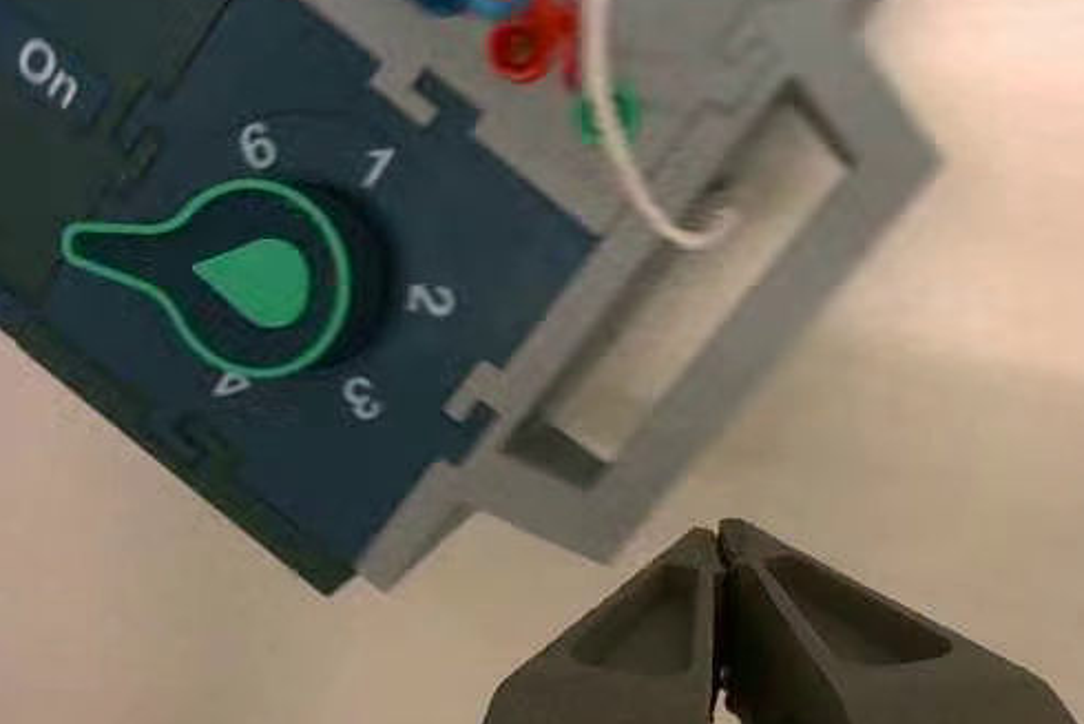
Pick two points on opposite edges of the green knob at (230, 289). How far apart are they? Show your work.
True size: about 4.0 cm
Opposite edges: (204, 192), (255, 378)
Apparent size = sqrt((255 - 204)^2 + (378 - 192)^2) = 193 px
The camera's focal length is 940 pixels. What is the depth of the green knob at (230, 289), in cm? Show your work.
Depth = focal length * true size / apparent size = 940 * 4.0 / 193 = 19.5 cm
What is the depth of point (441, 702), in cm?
32.6
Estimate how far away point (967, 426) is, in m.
0.29
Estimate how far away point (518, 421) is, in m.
0.21
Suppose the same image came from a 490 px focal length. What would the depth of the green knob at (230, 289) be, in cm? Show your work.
Depth = focal length * true size / apparent size = 490 * 4.0 / 193 = 10.2 cm
